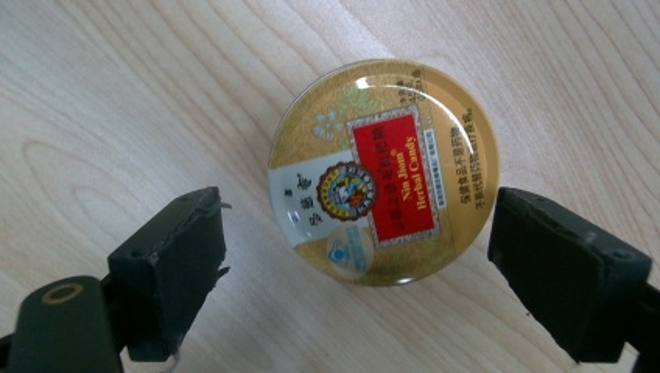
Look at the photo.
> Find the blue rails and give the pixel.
No blue rails in this image.
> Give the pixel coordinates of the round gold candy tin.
(382, 170)
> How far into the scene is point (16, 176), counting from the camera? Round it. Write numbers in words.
Five inches.
